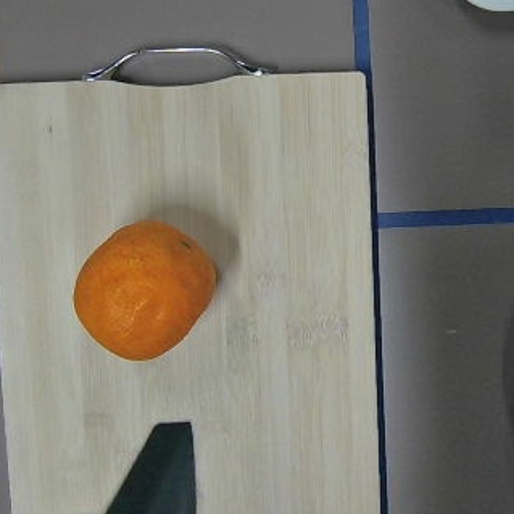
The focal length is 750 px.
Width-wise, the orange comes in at 2.9 inches.
